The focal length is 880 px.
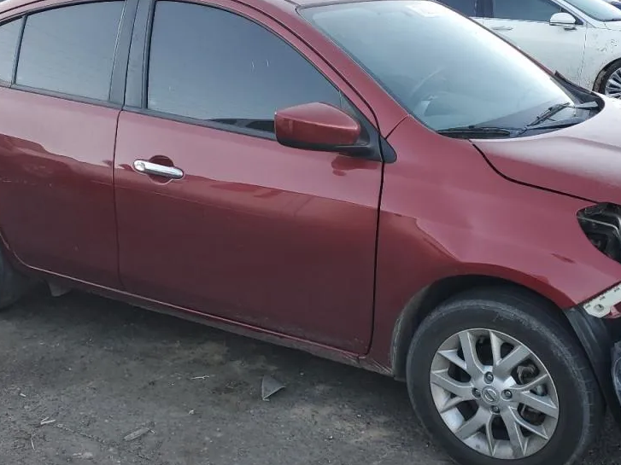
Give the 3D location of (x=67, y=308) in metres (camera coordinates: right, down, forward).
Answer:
(-1.35, 0.43, 4.99)

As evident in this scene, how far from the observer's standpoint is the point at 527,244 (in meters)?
2.95

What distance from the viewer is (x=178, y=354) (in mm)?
4356

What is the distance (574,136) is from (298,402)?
163 centimetres

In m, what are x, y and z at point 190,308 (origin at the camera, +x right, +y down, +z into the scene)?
(-0.53, 0.34, 3.95)

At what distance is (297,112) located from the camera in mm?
3252

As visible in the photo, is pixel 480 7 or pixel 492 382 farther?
pixel 480 7

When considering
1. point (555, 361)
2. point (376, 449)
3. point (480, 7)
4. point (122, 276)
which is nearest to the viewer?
point (555, 361)

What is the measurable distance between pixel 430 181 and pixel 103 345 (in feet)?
6.96

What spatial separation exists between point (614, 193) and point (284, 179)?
1241mm

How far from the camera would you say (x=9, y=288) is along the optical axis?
15.5 ft

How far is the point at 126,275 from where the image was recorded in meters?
4.08

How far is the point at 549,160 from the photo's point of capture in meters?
3.14

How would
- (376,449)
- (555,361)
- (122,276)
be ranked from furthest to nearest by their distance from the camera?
1. (122,276)
2. (376,449)
3. (555,361)

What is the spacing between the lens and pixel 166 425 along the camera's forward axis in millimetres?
3697

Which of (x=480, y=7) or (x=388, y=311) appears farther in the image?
(x=480, y=7)

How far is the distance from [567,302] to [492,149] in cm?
65

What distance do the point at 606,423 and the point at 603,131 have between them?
47.9 inches

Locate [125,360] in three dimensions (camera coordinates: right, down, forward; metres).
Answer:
(-0.89, 0.63, 4.32)

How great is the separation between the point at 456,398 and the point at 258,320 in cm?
95

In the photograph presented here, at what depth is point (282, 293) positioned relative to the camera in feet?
11.8

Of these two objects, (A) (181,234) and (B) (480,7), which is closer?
(A) (181,234)

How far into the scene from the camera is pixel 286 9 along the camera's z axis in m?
3.65
